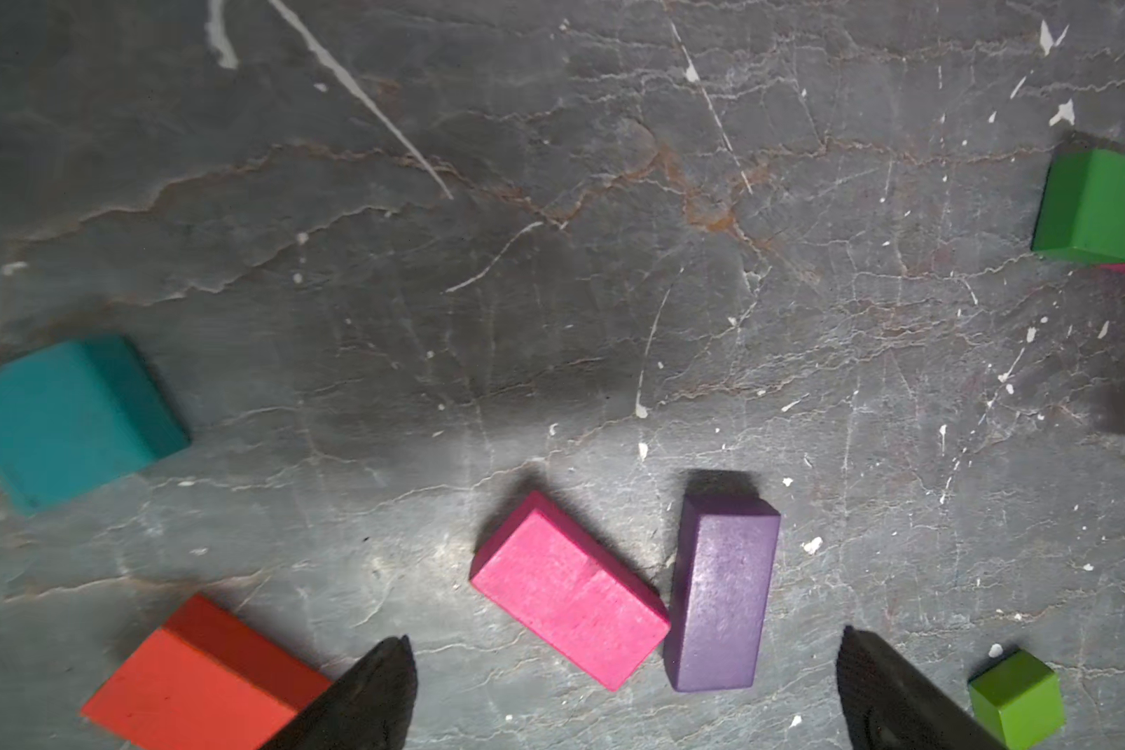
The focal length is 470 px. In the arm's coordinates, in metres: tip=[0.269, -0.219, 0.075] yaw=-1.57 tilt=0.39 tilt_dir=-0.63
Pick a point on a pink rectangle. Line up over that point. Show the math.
Pink rectangle: at (569, 589)
Where the gripper would land: (590, 556)
Error right in the picture ≈ -0.006 m
Error up in the picture ≈ -0.009 m
Picture right, in the arm's axes = (cos(yaw), sin(yaw)) = (cos(-1.57), sin(-1.57)) = (0.001, -1.000)
Picture up, in the arm's axes = (-sin(yaw), cos(yaw)) = (1.000, 0.001)
Move = error right × picture right + error up × picture up = -0.006 × (0.001, -1.000) + (-0.009) × (1.000, 0.001) = (-0.009, 0.006) m
New position = tip + move = (0.269, -0.219) + (-0.009, 0.006) = (0.260, -0.213) m
Distance to move = √((-0.009)² + 0.006²) = 0.011 m
Lined up already (within 0.02 m)? 0.011 < 0.02, so yes
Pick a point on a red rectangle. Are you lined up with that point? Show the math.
Red rectangle: at (197, 692)
Where the gripper would land: (590, 556)
Error right in the picture ≈ -0.104 m
Error up in the picture ≈ -0.025 m
Picture right, in the arm's axes = (cos(yaw), sin(yaw)) = (cos(-1.57), sin(-1.57)) = (0.001, -1.000)
Picture up, in the arm's axes = (-sin(yaw), cos(yaw)) = (1.000, 0.001)
Move = error right × picture right + error up × picture up = -0.104 × (0.001, -1.000) + (-0.025) × (1.000, 0.001) = (-0.025, 0.104) m
New position = tip + move = (0.269, -0.219) + (-0.025, 0.104) = (0.244, -0.115) m
Distance to move = √((-0.025)² + 0.104²) = 0.107 m
Lined up (within 0.02 m)? 0.107 ≥ 0.02, so no
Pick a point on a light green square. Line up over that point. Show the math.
Light green square: at (1016, 697)
Where the gripper would land: (590, 556)
Error right in the picture ≈ 0.176 m
Error up in the picture ≈ -0.078 m
Picture right, in the arm's axes = (cos(yaw), sin(yaw)) = (cos(-1.57), sin(-1.57)) = (0.001, -1.000)
Picture up, in the arm's axes = (-sin(yaw), cos(yaw)) = (1.000, 0.001)
Move = error right × picture right + error up × picture up = 0.176 × (0.001, -1.000) + (-0.078) × (1.000, 0.001) = (-0.078, -0.176) m
New position = tip + move = (0.269, -0.219) + (-0.078, -0.176) = (0.191, -0.395) m
Distance to move = √((-0.078)² + (-0.176)²) = 0.193 m
Lined up already (within 0.02 m)? 0.193 ≥ 0.02, so no
